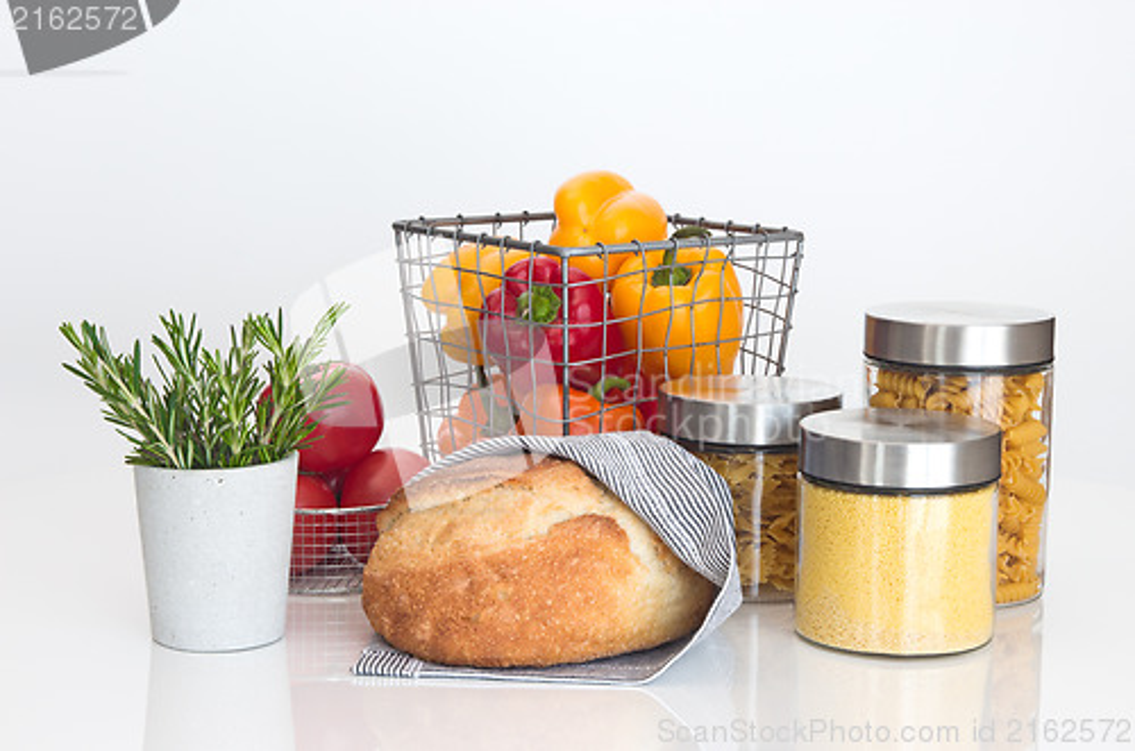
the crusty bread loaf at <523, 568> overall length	18 cm.
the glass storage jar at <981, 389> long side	17 cm.
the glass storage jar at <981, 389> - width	10 cm.
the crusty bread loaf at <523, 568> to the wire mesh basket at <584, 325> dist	18 cm.
